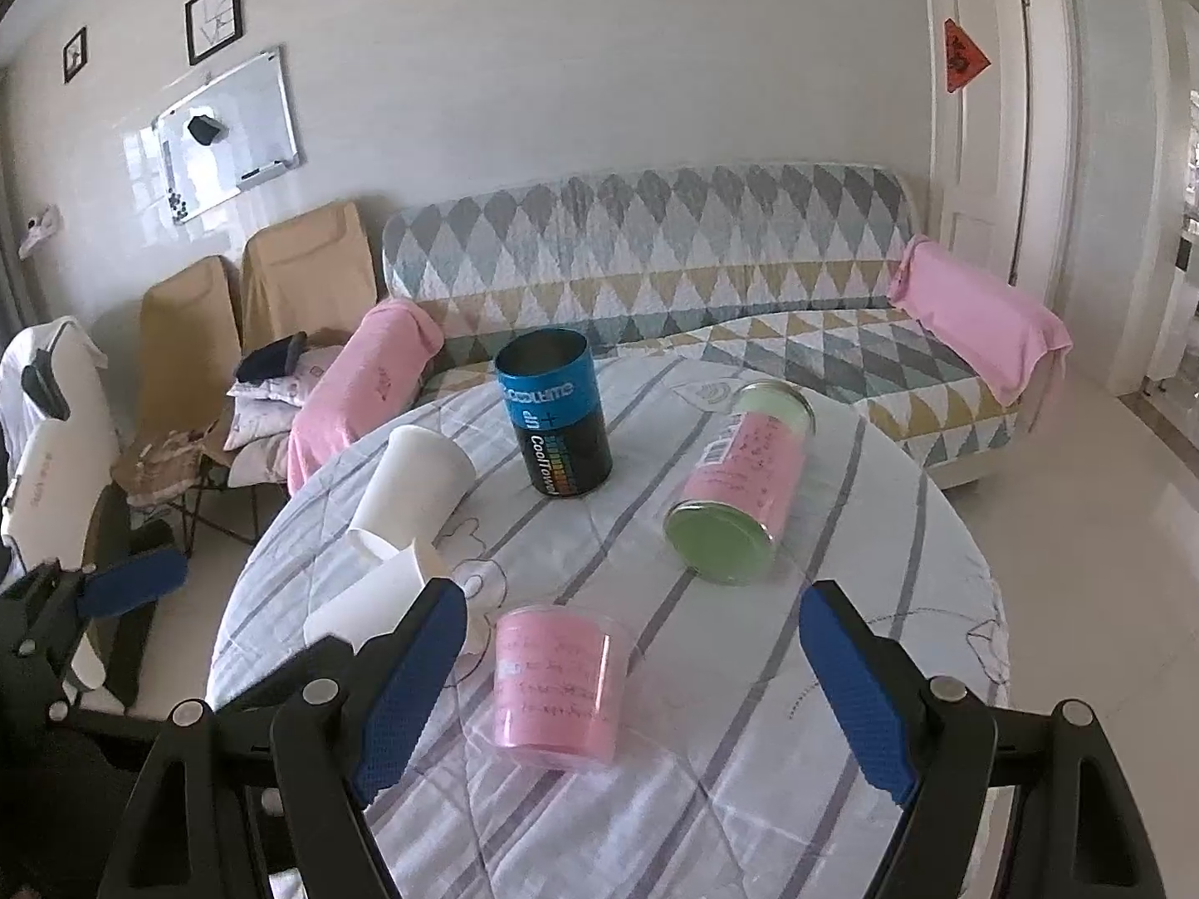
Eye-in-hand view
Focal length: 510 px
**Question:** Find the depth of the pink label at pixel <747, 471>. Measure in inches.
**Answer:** Roughly 11.0in.

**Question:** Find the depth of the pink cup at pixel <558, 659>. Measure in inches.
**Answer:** Roughly 8.3in.

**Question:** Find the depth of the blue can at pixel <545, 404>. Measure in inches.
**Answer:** Roughly 12.5in.

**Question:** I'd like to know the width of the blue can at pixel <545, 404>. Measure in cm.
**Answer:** Roughly 6.0cm.

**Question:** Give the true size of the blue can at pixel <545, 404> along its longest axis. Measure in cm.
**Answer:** Roughly 12.2cm.

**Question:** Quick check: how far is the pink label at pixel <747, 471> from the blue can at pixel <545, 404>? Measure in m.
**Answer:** Roughly 0.131m.

